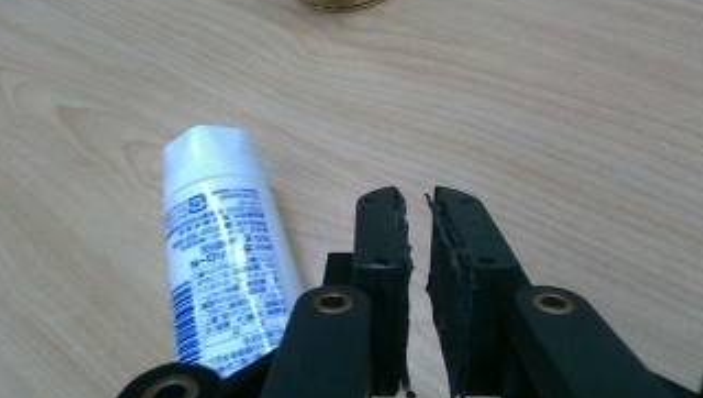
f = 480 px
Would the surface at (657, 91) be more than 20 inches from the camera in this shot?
no

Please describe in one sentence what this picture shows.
A white tube with blue printed text lies on a light wood-grain surface beside the black jaws of a gripper, with part of a round, brownish-gold object visible at the top edge.

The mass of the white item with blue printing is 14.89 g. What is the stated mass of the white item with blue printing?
The stated mass is 14.89 g.

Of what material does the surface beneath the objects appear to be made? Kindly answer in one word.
Wood

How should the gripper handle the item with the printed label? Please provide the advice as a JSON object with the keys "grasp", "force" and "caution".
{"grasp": "Close the jaws across the narrow width of the body", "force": "gentle", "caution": "Avoid squeezing hard, as the contents could be forced out"}

